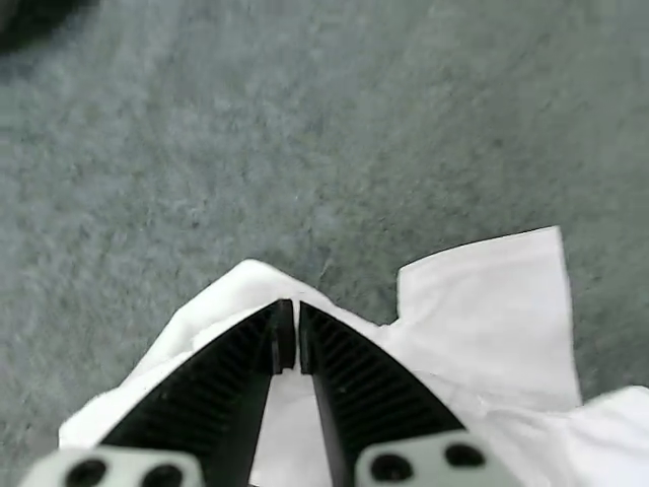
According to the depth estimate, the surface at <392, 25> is 271 millimetres from the camera.
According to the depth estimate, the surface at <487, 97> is 284 millimetres from the camera.
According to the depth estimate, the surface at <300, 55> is 264 millimetres from the camera.
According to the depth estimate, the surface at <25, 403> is 251 millimetres from the camera.
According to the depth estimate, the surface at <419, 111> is 278 millimetres from the camera.
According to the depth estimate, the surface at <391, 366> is 101 millimetres from the camera.
